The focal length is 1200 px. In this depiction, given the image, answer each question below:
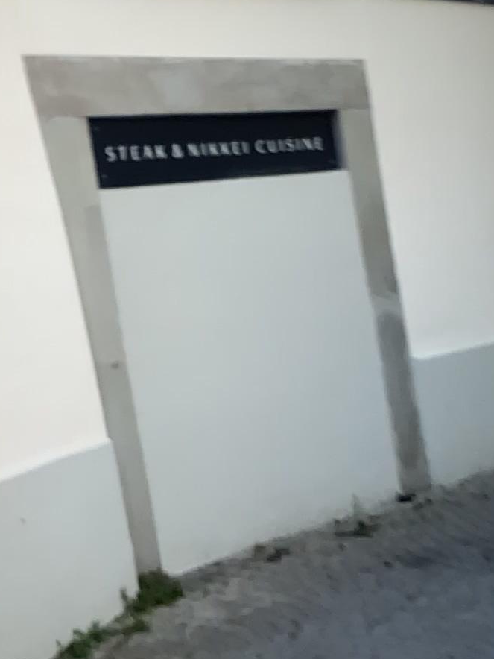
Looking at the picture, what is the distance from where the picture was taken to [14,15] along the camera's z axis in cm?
451

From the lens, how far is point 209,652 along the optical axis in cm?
380

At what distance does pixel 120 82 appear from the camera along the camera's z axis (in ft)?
16.0

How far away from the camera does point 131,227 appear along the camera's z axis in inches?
191

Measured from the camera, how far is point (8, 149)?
4374 mm

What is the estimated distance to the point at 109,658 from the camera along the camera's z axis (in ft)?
12.6

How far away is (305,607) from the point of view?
413 cm

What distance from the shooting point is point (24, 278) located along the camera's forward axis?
4.30 metres
